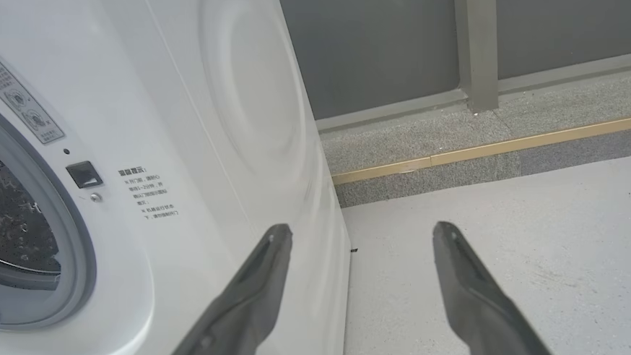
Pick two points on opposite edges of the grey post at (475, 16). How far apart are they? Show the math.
Physical span ≈ 10.5 cm
Edges: (456, 17), (495, 16)
Apparent span = √((495 - 456)² + (17 - 16)²) = 39 px
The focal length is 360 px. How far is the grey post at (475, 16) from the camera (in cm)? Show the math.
Depth = focal length × physical span / apparent span = 360 × 10.5 / 39 = 96.9 cm
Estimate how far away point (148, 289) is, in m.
0.352
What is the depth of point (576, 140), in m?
0.923
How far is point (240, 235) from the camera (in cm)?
33.7
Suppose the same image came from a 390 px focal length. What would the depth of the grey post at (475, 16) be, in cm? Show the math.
Depth = focal length × physical span / apparent span = 390 × 10.5 / 39 = 105.0 cm
